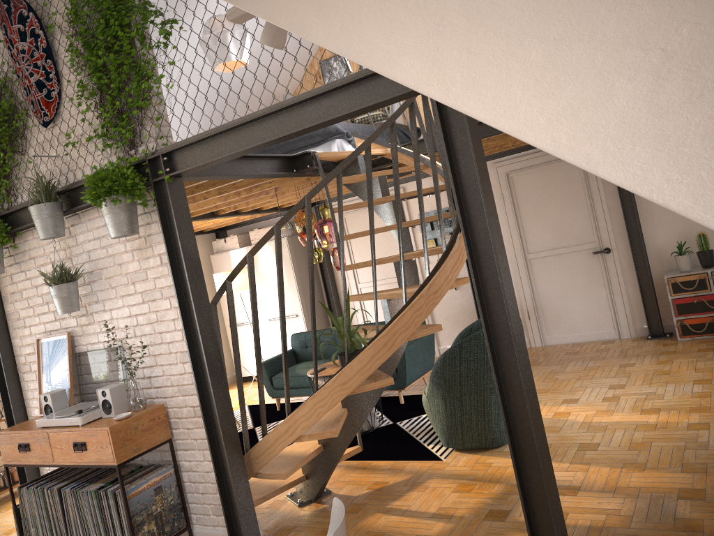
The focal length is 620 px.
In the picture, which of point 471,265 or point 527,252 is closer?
point 471,265

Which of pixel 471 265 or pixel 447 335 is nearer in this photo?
pixel 471 265

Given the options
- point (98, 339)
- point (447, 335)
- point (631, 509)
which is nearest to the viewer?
point (631, 509)

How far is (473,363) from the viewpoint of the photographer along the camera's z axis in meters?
4.43

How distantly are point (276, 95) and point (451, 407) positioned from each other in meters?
5.57

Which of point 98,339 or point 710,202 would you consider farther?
point 98,339

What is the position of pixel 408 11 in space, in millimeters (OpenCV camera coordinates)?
(76, -338, 909)

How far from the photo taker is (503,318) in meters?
2.80

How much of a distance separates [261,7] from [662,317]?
6.90 meters

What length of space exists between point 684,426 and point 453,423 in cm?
158

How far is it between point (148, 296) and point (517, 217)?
4.84 m

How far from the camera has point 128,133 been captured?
3659mm

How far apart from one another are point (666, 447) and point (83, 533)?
3.80 m

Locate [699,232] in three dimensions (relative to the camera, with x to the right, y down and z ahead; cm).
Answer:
(352, -10, 635)

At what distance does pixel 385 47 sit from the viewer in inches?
36.8

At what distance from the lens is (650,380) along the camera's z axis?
5.38 meters

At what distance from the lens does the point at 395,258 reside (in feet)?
14.5

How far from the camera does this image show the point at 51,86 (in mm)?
4251

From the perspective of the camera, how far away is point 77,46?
13.6 ft

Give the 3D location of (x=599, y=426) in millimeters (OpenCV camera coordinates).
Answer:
(1809, 1371, 4599)

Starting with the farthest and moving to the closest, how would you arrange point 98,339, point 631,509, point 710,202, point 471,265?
point 98,339, point 631,509, point 471,265, point 710,202

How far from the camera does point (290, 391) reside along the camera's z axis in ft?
23.0

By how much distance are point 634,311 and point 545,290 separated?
1005 mm
